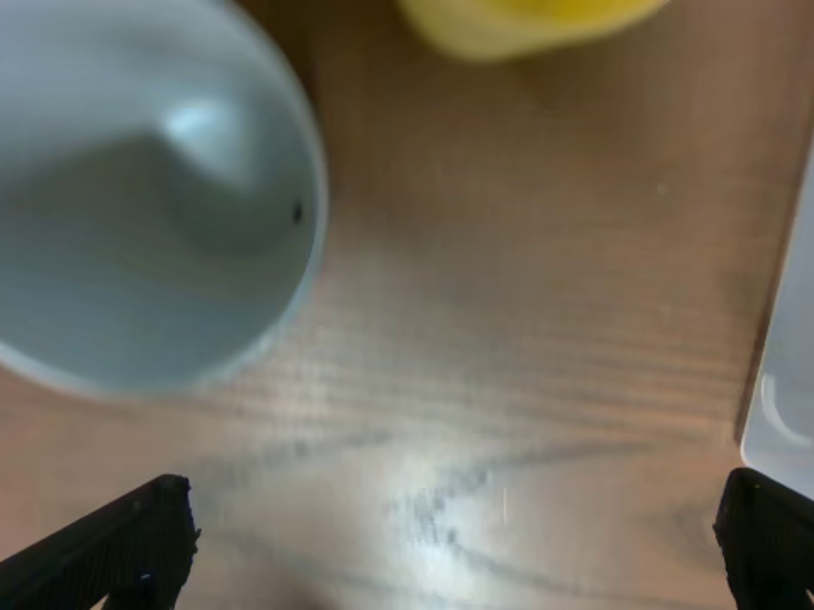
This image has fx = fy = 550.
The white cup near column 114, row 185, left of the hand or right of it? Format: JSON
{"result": "left"}

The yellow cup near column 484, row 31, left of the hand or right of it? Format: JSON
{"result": "right"}

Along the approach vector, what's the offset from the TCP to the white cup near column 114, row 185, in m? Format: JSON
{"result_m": 0.086}

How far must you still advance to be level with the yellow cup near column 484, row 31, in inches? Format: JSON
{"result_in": 5.0}

